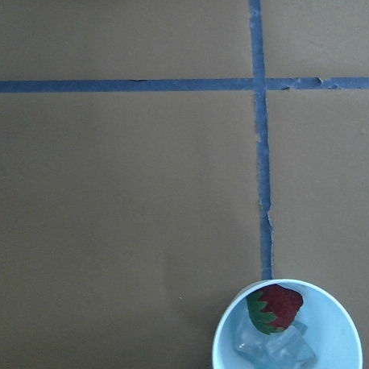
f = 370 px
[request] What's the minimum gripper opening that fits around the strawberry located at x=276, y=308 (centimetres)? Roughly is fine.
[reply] roughly 4 centimeters
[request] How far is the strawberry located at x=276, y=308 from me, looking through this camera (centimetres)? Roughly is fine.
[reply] Estimated at 26 centimeters.
